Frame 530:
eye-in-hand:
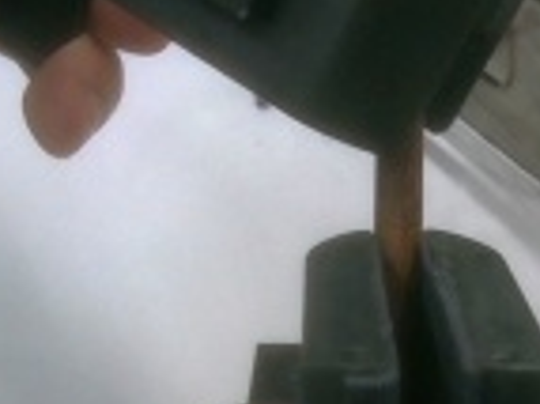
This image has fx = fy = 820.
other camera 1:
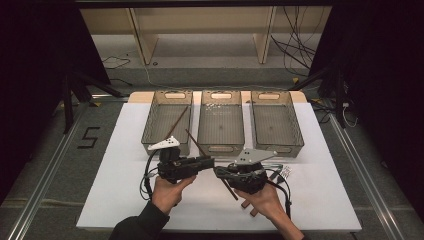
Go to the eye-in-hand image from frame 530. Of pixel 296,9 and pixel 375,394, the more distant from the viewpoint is pixel 296,9.
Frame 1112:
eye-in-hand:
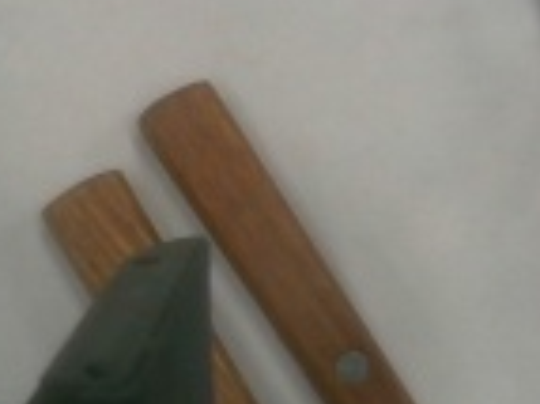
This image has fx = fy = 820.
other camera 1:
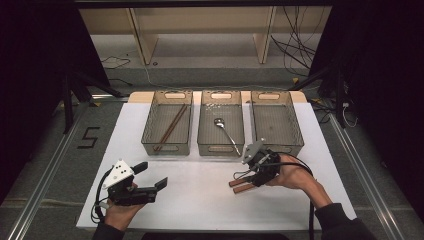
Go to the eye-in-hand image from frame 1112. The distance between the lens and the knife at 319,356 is 15.8 centimeters.
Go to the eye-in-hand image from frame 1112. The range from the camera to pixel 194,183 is 16.1 centimeters.
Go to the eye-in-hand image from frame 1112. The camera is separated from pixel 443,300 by 16.5 centimeters.
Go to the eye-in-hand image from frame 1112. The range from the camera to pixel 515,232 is 16.9 centimeters.
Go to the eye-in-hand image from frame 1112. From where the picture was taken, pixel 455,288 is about 16.6 centimeters away.
